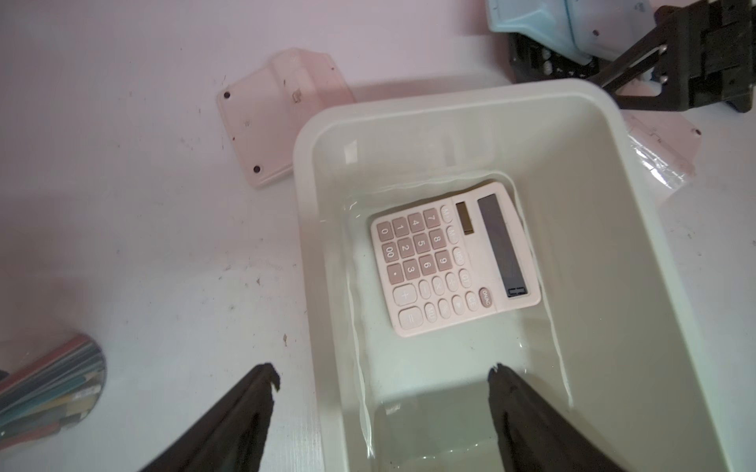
Prompt: How far forward of the tool tip is the pink calculator at (453, 258), along the tool axis? Measure in centimetres. No need to be exact. Reply in plain English.
Response: About 16 cm along the axis.

Prompt: what correction lines the end effector up with the cream storage box at (449, 97)? horizontal and vertical
Measure in centimetres. No need to be exact. Reply in plain English.
Response: The move is 5 cm right and 8 cm up.

Prompt: Where's the pink calculator at (453, 258) relative to the claw, left or right? Reply in plain English.
Response: For the pink calculator at (453, 258), it's right.

Prompt: Along the approach direction, how far must the gripper still advance to reach the cream storage box at (449, 97)? Measure in centimetres. No need to be exact. Reply in plain English.
Response: That'd be 13 cm.

